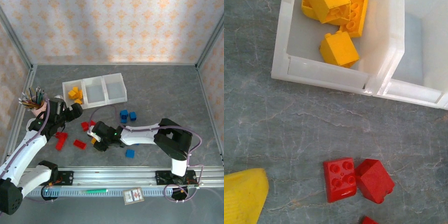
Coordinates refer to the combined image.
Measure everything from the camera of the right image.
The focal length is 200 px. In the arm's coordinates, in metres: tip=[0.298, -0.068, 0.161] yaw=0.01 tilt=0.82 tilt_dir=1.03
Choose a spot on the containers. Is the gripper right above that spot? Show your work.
Containers: pixel (387, 80)
Where the gripper would land: (299, 161)
Error right in the image ≈ 0.089 m
Error up in the image ≈ 0.095 m
Image right, in the arm's axes = (cos(yaw), sin(yaw)) = (cos(0.01), sin(0.01)) = (1.000, 0.010)
Image up, in the arm's axes = (-sin(yaw), cos(yaw)) = (-0.010, 1.000)
Move = error right × image right + error up × image up = 0.089 × (1.000, 0.010) + 0.095 × (-0.010, 1.000) = (0.088, 0.096) m
Target = tip + move = (0.298, -0.068) + (0.088, 0.096) = (0.386, 0.028) m
Length of the move = √(0.088² + 0.096²) = 0.130 m
Lined up (within 0.02 m)? 0.130 ≥ 0.02, so no
